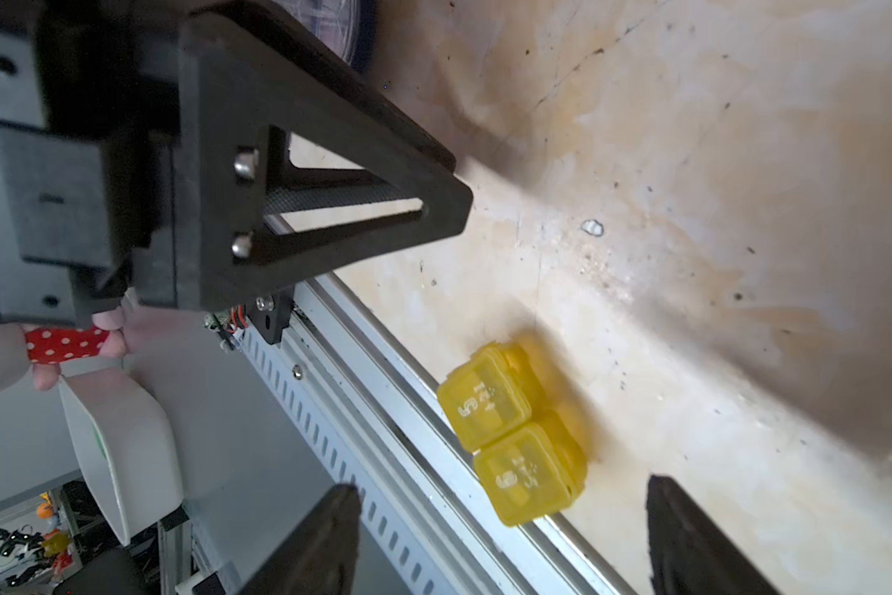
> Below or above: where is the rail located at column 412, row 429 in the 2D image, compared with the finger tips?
Above.
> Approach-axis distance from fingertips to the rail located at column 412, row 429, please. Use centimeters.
10.9 cm.
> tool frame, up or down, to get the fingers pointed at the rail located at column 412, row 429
Down.
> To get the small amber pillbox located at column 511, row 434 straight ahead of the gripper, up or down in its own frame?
Down.
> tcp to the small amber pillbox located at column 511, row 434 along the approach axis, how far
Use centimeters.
5.3 cm.
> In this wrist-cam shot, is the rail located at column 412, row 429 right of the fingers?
Nope.
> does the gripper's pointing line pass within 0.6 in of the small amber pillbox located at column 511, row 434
Nope.
